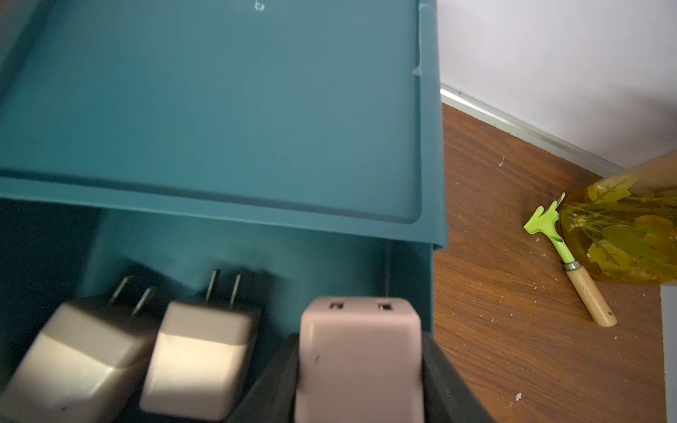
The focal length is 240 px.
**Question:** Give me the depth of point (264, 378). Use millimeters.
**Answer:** Roughly 70 millimetres

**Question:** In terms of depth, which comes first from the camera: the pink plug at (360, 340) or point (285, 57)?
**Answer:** The pink plug at (360, 340)

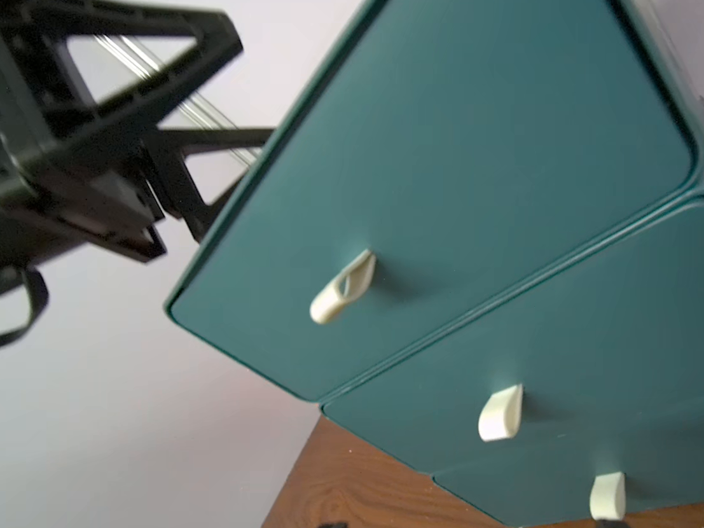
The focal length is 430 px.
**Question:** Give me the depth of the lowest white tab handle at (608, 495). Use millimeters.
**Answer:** Roughly 159 millimetres

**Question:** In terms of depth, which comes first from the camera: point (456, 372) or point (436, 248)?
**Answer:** Point (436, 248)

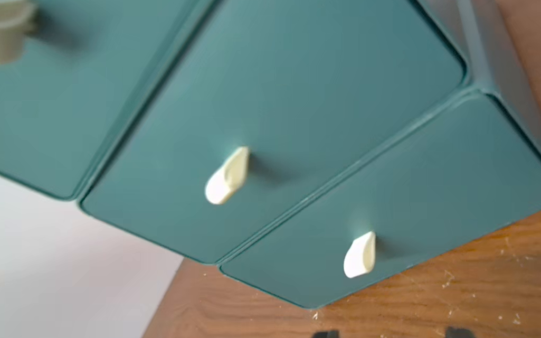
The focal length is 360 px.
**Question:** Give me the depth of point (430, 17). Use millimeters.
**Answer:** Roughly 95 millimetres

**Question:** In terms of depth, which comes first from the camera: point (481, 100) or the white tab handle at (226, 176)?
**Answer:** Point (481, 100)

